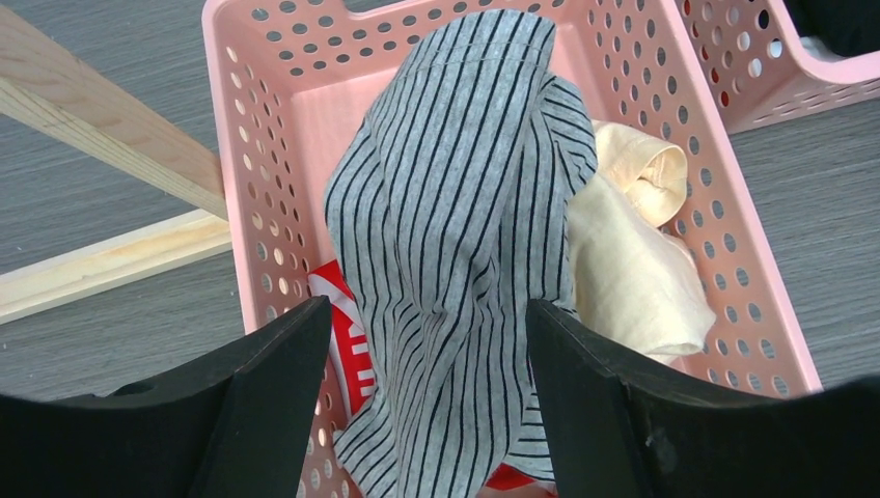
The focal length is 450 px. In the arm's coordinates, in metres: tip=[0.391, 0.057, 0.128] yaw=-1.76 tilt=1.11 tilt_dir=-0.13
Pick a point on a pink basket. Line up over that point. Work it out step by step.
Pink basket: pixel (303, 57)
Going straight down, the gripper lands at: (426, 310)
Offset right in the image ≈ -0.081 m
Offset up in the image ≈ 0.156 m
Image right, in the arm's axes = (cos(yaw), sin(yaw)) = (cos(-1.76), sin(-1.76)) = (-0.188, -0.982)
Image up, in the arm's axes = (-sin(yaw), cos(yaw)) = (0.982, -0.188)
Move = offset right · image right + offset up · image up = -0.081 · (-0.188, -0.982) + 0.156 · (0.982, -0.188) = (0.168, 0.050) m
New position = tip + move = (0.391, 0.057) + (0.168, 0.050) = (0.559, 0.107) m
Distance to move = √(0.168² + 0.050²) = 0.175 m
Lined up before the move (within 0.02 m)? 0.175 ≥ 0.02, so no
